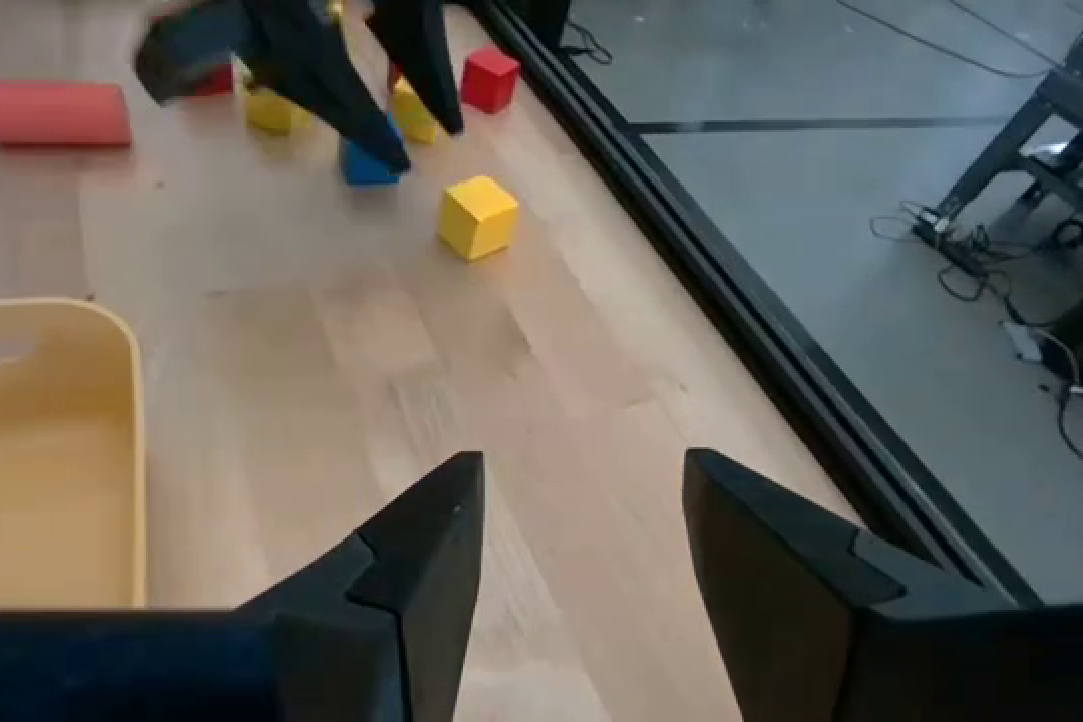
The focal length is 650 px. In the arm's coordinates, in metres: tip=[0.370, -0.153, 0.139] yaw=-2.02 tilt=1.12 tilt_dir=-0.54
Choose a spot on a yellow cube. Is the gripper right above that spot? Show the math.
Yellow cube: pixel (478, 209)
Where the gripper would land: (469, 713)
Gap right in the picture ≈ -0.014 m
Gap up in the picture ≈ 0.229 m
Picture right, in the arm's axes = (cos(yaw), sin(yaw)) = (cos(-2.02), sin(-2.02)) = (-0.434, -0.901)
Picture up, in the arm's axes = (-sin(yaw), cos(yaw)) = (0.901, -0.434)
Move = gap right * picture right + gap up * picture up = -0.014 * (-0.434, -0.901) + 0.229 * (0.901, -0.434) = (0.212, -0.087) m
New position = tip + move = (0.370, -0.153) + (0.212, -0.087) = (0.582, -0.240) m
Length of the move = sqrt(0.212^2 + (-0.087)^2) = 0.229 m
Lined up (within 0.02 m)? 0.229 >= 0.02, so no
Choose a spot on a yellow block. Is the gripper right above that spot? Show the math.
Yellow block: pixel (271, 113)
Where the gripper would land: (469, 713)
Gap right in the picture ≈ -0.140 m
Gap up in the picture ≈ 0.307 m
Picture right, in the arm's axes = (cos(yaw), sin(yaw)) = (cos(-2.02), sin(-2.02)) = (-0.434, -0.901)
Picture up, in the arm's axes = (-sin(yaw), cos(yaw)) = (0.901, -0.434)
Move = gap right * picture right + gap up * picture up = -0.140 * (-0.434, -0.901) + 0.307 * (0.901, -0.434) = (0.337, -0.007) m
New position = tip + move = (0.370, -0.153) + (0.337, -0.007) = (0.707, -0.160) m
Length of the move = sqrt(0.337^2 + (-0.007)^2) = 0.337 m
Lined up (within 0.02 m)? 0.337 >= 0.02, so no
